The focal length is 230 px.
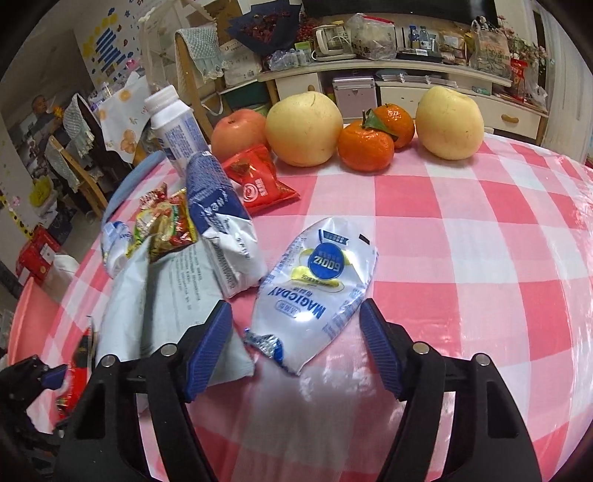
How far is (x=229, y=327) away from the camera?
111 mm

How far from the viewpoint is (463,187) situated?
0.540 feet

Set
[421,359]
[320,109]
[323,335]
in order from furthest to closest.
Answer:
[320,109]
[323,335]
[421,359]

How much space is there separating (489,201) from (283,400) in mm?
221

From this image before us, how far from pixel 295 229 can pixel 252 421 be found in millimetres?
139

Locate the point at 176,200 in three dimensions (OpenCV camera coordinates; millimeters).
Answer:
(-119, -44, 199)

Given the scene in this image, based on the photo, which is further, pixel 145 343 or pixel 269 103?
pixel 269 103

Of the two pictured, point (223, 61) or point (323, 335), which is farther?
point (223, 61)

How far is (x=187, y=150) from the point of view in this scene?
0.23 m

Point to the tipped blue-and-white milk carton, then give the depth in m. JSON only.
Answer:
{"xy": [222, 226], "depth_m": 0.115}

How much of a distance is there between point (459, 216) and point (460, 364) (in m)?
0.13

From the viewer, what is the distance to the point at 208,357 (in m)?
0.08

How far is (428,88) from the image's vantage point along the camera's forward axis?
819 mm

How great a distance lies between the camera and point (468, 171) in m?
0.18

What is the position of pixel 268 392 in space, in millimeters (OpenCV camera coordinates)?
(-16, 80, 105)

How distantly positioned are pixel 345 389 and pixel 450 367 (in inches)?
2.24

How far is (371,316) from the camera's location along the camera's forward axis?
0.10m

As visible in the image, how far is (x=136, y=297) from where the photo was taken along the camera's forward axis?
115mm

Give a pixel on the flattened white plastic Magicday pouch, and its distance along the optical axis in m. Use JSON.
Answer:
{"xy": [319, 286], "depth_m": 0.122}
